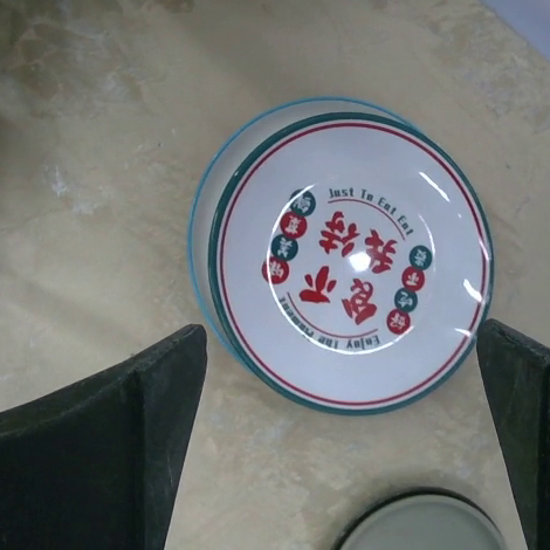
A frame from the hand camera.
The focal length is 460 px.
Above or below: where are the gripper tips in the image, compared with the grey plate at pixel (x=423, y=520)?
above
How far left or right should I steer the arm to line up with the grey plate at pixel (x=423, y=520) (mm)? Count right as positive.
59
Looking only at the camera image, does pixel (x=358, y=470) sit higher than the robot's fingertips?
no
